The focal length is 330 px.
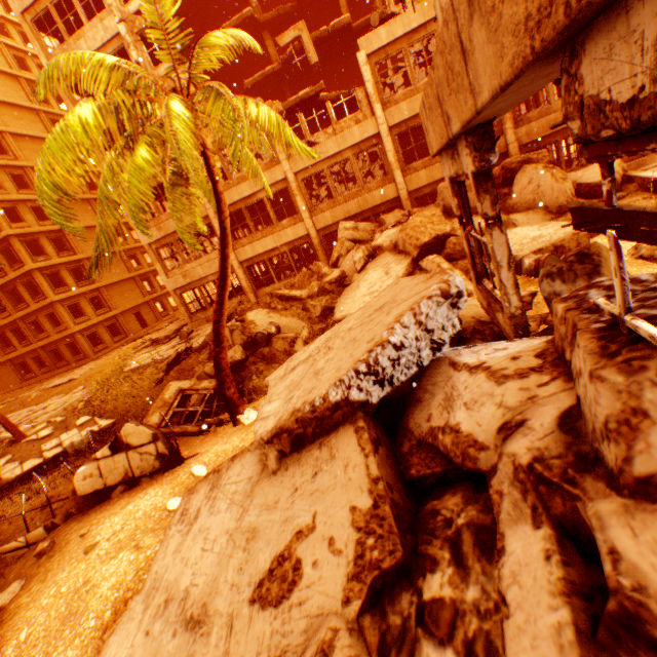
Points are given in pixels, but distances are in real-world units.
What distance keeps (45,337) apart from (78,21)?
85.0 ft

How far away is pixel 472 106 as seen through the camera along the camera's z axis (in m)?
2.19

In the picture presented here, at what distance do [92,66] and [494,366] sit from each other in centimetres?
831

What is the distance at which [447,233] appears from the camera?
1072cm

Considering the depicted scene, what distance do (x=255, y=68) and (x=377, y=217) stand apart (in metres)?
14.4

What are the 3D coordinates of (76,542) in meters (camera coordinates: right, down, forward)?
(-4.11, 3.49, 5.35)

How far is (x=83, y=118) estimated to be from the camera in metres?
5.69

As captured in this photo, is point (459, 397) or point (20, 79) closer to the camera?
point (459, 397)

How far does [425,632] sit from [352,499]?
35.2 inches

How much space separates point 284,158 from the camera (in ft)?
54.4

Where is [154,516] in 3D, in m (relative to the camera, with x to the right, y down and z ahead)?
(-2.69, 2.91, 5.08)

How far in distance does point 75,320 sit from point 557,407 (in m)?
38.2

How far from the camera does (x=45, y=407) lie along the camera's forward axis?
2041 cm

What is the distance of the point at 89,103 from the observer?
5805 mm

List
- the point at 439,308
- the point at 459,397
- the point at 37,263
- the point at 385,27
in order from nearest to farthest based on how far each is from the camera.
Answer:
the point at 459,397, the point at 439,308, the point at 385,27, the point at 37,263

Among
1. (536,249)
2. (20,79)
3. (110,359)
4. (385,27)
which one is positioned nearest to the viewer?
(536,249)

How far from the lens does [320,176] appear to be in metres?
23.3

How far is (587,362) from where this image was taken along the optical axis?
5.37 feet

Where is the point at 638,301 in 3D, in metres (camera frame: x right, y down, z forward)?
(1.70, -0.15, 1.81)

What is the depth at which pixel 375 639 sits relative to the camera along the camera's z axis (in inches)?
74.6

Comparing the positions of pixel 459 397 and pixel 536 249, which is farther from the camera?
pixel 536 249

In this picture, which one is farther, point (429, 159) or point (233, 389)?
point (429, 159)

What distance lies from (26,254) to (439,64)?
37739 millimetres
